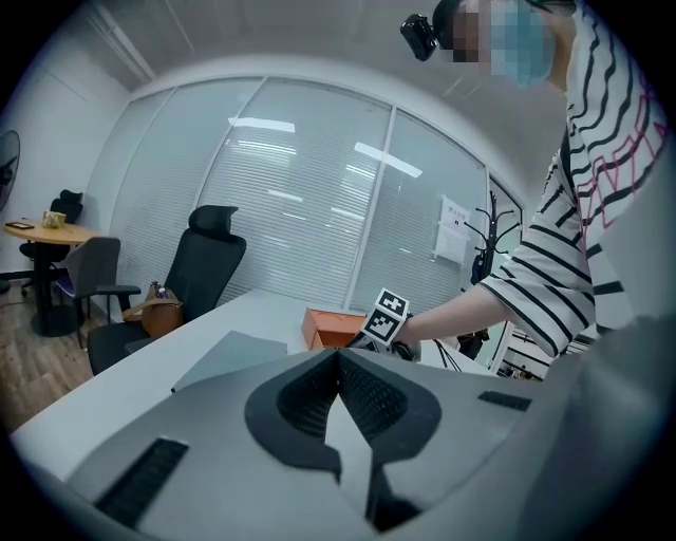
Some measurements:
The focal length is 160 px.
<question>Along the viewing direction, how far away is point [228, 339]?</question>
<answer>30.9 centimetres</answer>
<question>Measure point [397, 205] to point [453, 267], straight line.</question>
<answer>66.2 centimetres</answer>
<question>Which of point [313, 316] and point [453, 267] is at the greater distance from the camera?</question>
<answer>point [453, 267]</answer>
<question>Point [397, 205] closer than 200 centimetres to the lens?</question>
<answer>yes</answer>
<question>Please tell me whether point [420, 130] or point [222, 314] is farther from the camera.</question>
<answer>point [420, 130]</answer>
